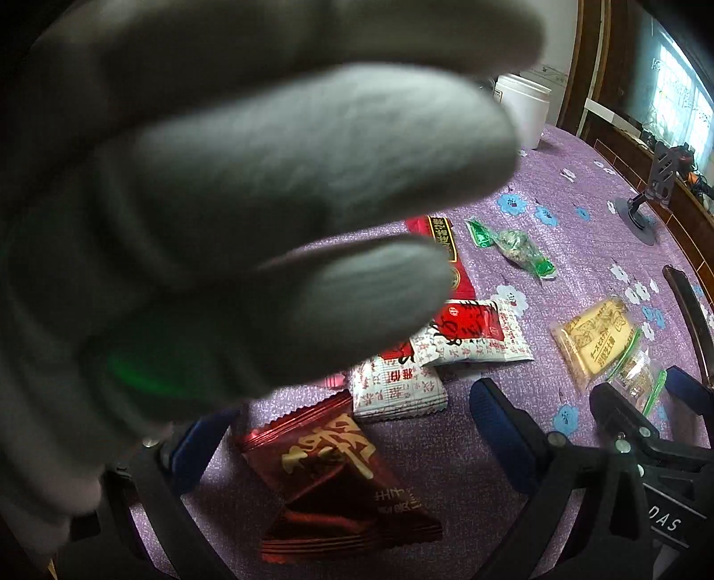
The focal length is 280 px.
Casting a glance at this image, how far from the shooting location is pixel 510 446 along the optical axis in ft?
0.229

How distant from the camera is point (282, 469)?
2.96 inches

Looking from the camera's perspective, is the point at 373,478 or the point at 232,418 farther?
the point at 232,418

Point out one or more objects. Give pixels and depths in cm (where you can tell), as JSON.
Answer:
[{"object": "dark red packet", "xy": [334, 473]}, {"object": "long red packet", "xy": [446, 242]}, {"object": "green candy", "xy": [513, 246], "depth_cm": 15.1}]

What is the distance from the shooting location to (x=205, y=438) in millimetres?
76

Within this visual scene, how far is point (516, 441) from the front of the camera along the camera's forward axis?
0.066m

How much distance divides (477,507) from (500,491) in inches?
0.49

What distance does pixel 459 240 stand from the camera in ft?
0.552

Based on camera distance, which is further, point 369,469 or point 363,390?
point 363,390

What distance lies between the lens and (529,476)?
5.5 centimetres

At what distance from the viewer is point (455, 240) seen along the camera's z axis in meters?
0.168

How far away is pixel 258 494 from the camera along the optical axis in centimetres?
8.5

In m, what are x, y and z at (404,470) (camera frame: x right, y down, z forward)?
(0.020, 0.067, 0.093)

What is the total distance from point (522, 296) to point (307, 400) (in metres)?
0.133

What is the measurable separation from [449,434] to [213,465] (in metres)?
0.102

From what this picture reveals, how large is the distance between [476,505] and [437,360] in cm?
6.6

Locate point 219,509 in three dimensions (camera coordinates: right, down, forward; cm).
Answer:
(-5.6, 8.7, 7.8)

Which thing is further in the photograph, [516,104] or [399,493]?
[516,104]
